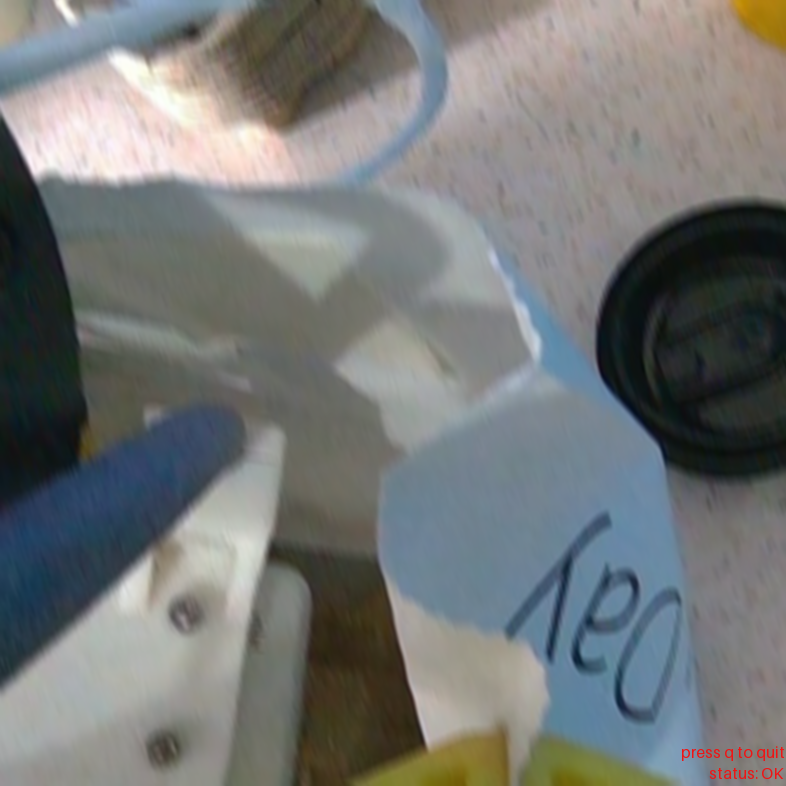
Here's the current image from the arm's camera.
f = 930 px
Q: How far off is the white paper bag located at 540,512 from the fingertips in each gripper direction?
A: Right 4 mm, up 19 mm and forward 21 mm.
